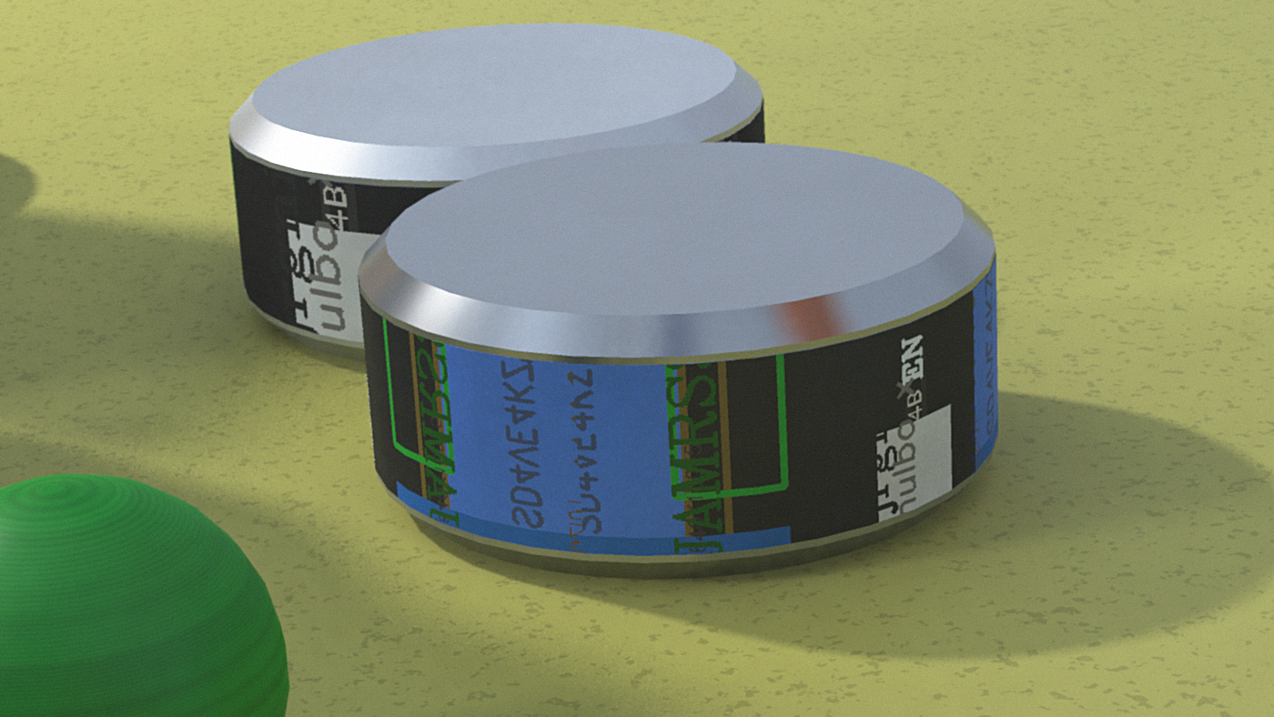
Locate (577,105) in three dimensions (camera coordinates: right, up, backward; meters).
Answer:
(-0.009, 0.039, -0.457)

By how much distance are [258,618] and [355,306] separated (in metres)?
0.154

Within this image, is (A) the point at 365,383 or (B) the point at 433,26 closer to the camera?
(A) the point at 365,383

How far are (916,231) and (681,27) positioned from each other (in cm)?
27.1

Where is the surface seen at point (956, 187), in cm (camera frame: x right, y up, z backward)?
(5.6, 3.0, -52.7)

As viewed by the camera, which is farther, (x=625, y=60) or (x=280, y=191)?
(x=625, y=60)

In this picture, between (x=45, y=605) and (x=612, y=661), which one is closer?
(x=45, y=605)

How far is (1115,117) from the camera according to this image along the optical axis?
0.565 meters

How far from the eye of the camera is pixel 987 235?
39.5 cm

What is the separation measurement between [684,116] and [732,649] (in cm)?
12.0

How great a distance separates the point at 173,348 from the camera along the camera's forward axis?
467 mm

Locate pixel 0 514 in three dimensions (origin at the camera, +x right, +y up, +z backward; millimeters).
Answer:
(-63, -15, -293)

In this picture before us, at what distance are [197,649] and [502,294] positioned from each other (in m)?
0.094

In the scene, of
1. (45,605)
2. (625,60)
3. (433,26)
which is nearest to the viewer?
(45,605)

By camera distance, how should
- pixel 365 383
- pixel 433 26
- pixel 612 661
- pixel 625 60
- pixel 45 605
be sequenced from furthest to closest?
1. pixel 433 26
2. pixel 625 60
3. pixel 365 383
4. pixel 612 661
5. pixel 45 605

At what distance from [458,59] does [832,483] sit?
0.146m

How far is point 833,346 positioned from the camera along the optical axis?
0.363 m

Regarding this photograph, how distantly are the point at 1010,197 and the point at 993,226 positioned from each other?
1.7cm

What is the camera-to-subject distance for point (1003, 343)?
1.474 ft

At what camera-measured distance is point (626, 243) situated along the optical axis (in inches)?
15.33

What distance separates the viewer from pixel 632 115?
450 mm

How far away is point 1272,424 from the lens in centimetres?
41.2

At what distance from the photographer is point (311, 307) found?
0.453m
